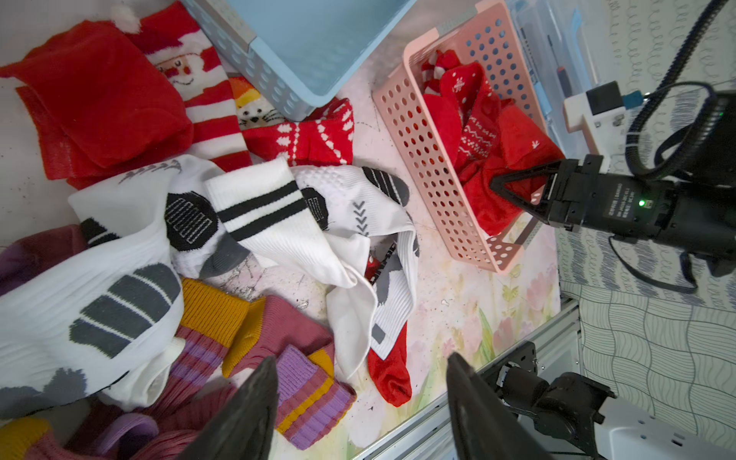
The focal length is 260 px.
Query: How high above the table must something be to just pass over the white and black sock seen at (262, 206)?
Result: approx. 3.1 inches
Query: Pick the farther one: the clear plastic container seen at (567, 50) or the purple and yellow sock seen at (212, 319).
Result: the clear plastic container
